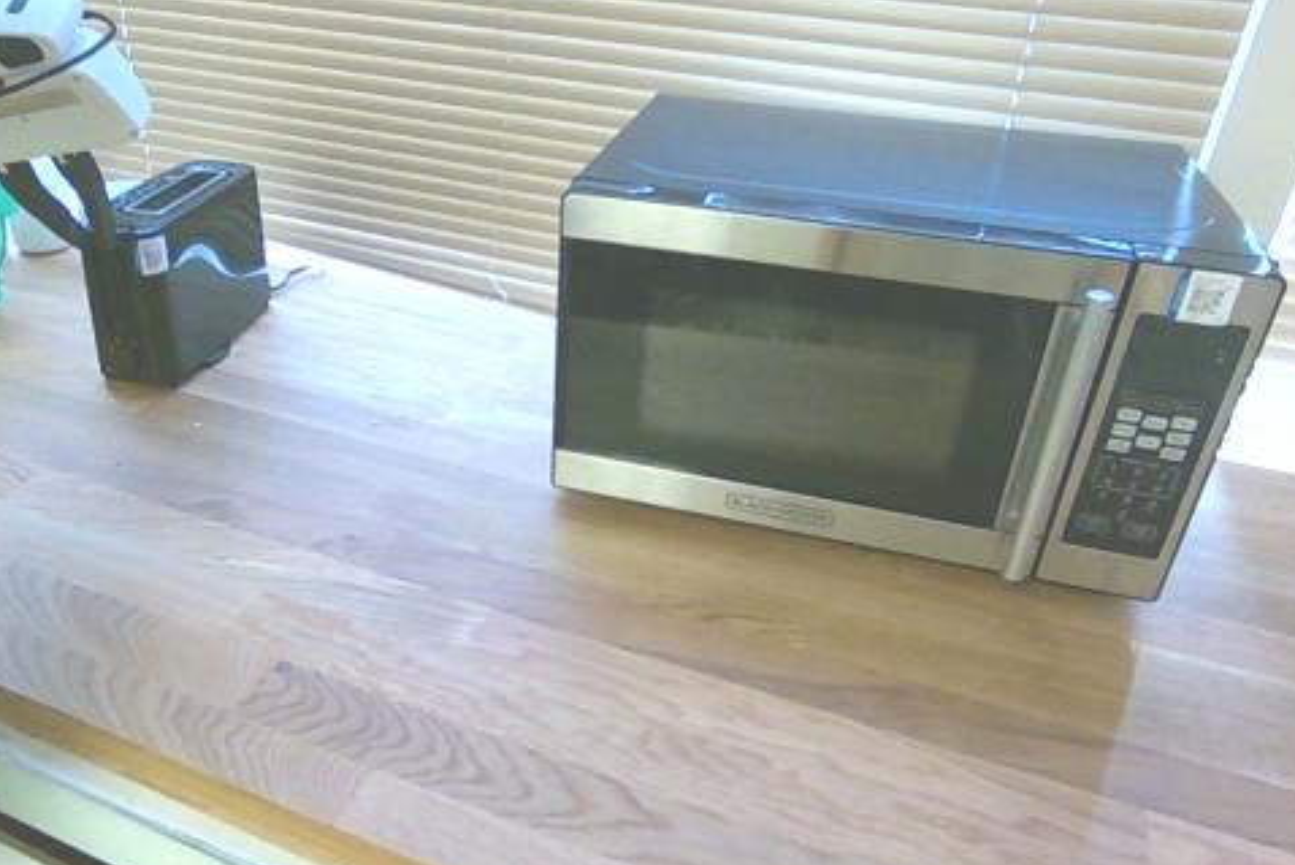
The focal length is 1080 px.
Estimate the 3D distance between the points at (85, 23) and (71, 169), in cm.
11.3
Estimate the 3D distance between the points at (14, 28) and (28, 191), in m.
0.158
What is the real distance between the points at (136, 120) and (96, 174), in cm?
7.9
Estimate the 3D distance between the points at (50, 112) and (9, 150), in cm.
5.3
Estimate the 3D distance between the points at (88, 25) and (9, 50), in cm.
5.9
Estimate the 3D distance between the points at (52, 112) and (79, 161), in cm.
4.8
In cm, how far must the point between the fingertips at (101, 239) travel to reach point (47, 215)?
4.6
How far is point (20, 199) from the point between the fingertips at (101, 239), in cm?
6.8
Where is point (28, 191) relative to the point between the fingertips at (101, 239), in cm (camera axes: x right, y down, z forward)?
-3.6, -2.8, -5.2
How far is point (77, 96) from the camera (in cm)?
73.8
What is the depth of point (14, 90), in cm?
73.8
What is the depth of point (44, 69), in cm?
70.9
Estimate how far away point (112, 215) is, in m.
0.834
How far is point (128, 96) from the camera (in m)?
0.743
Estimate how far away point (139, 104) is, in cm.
75.4
